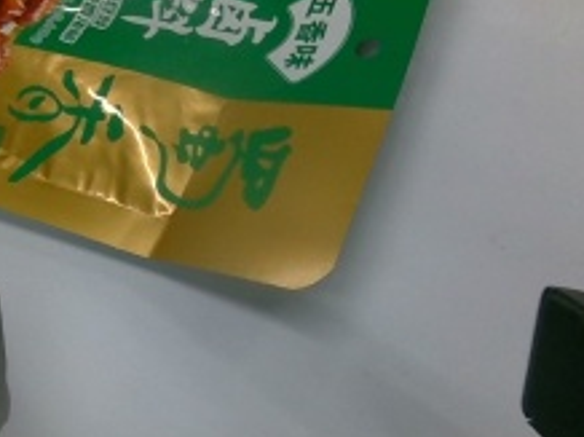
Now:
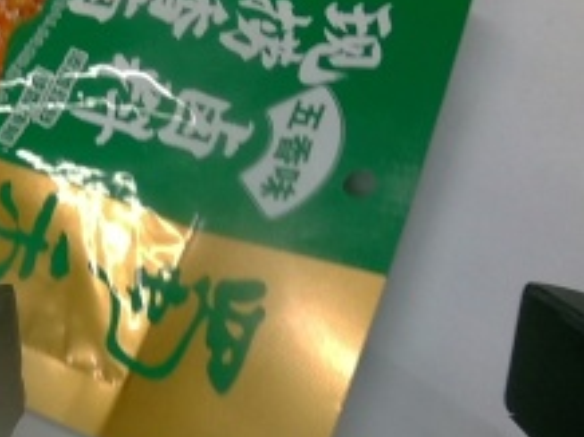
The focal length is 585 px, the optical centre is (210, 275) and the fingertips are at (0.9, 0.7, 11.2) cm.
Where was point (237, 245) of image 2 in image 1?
[265, 105]
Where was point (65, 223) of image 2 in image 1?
[120, 99]
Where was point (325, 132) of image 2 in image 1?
[338, 16]
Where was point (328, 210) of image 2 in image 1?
[341, 70]
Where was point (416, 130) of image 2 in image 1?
[414, 4]
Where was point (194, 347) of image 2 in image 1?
[231, 181]
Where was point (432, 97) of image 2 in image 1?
out of view
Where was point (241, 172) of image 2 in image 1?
[267, 53]
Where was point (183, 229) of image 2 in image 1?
[219, 98]
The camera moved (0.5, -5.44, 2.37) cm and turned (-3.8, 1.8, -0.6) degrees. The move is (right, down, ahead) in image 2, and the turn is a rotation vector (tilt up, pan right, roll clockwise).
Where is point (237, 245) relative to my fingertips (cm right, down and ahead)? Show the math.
In image 1: (265, 105)
Lens distortion: small
Without the rotation = (265, 105) rotated by (3.8, -1.8, 0.6) degrees = (250, 63)
Disparity in y = 63 - 245 = -182 px
Pixels from centre = 63 - 275 = -212 px
Depth = (focal length * move down - pixels from centre * move ahead) / disparity = (585 * (-5.44) - (-212) * 2.37) / (-182) = (-3182.4 - (-502.44)) / (-182) = -2679.96 / (-182) = 14.7 cm
Right of the camera = (x - centre x) * depth / focal length = (237 - 210) * 14.7 / 585 = 0.7 cm
Down from the camera = (y - centre y) * depth / focal length = (245 - 275) * 14.7 / 585 = -0.8 cm
From the fingertips = (right, down, depth) - fingertips = (0.7, -0.8, 14.7) - (0.9, 0.7, 11.2) = (-0.2, -1.5, 3.5) cm
Is that point where the fingertips would close? no
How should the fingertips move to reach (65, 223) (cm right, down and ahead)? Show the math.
In image 1: (120, 99)
Lens distortion: small
Without the rotation = (120, 99) rotated by (3.8, -1.8, 0.6) degrees = (101, 54)
Disparity in y = 54 - 223 = -169 px
Pixels from centre = 54 - 275 = -221 px
Depth = (focal length * move down - pixels from centre * move ahead) / disparity = (585 * (-5.44) - (-221) * 2.37) / (-169) = (-3182.4 - (-523.77)) / (-169) = -2658.63 / (-169) = 15.7 cm
Right of the camera = (x - centre x) * depth / focal length = (65 - 210) * 15.7 / 585 = -3.9 cm
Down from the camera = (y - centre y) * depth / focal length = (223 - 275) * 15.7 / 585 = -1.4 cm
From the fingertips = (right, down, depth) - fingertips = (-3.9, -1.4, 15.7) - (0.9, 0.7, 11.2) = (-4.8, -2.1, 4.5) cm
Is that point where the fingertips would close? no
